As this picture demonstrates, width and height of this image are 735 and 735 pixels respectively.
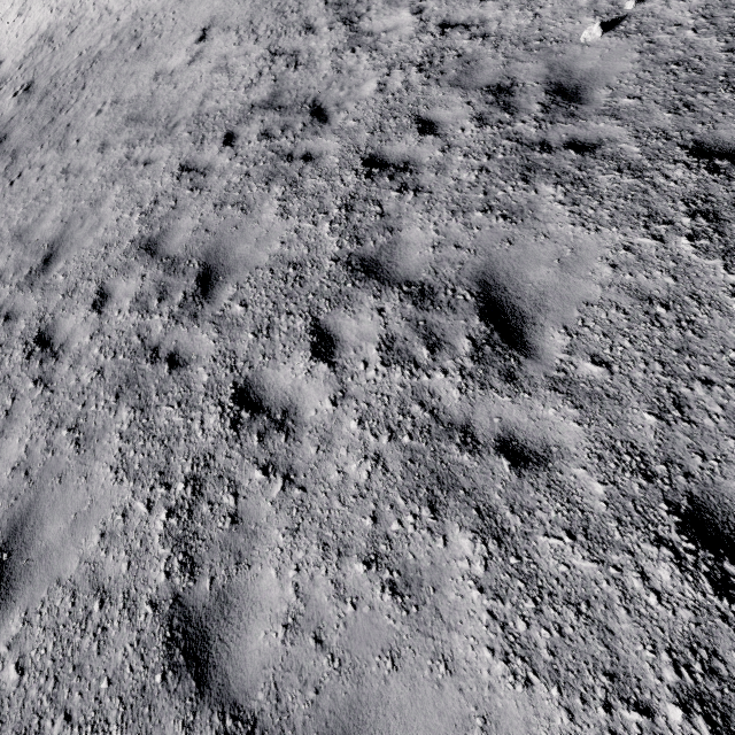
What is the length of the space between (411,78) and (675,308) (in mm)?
6094

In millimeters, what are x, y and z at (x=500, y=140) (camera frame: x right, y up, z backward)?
(1855, 3173, -5141)

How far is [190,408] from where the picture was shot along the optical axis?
425cm

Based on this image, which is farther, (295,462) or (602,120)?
(602,120)

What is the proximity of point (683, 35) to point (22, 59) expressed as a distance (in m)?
23.0

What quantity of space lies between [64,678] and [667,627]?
4.66 metres

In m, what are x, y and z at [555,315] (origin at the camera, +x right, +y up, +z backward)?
(1.84, 0.51, -3.60)

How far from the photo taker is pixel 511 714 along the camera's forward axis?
2.32 m

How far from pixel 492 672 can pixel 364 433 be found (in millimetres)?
1960

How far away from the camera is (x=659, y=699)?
2.18 m

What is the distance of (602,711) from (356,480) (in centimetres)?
215

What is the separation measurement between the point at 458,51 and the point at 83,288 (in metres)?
7.81

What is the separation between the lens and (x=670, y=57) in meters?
5.05

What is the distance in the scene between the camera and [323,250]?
16.4 ft

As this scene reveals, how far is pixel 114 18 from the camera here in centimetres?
1438

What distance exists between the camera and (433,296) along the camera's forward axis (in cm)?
411

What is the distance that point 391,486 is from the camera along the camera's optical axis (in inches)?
126

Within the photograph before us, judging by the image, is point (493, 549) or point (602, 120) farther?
point (602, 120)

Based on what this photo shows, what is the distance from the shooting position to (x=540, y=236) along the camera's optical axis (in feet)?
13.6

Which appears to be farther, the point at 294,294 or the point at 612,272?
the point at 294,294

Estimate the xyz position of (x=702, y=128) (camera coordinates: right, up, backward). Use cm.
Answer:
(390, 279, -428)

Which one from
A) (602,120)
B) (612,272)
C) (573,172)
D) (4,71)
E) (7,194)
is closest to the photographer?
(612,272)

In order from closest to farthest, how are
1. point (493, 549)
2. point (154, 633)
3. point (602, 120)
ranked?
point (493, 549) < point (154, 633) < point (602, 120)
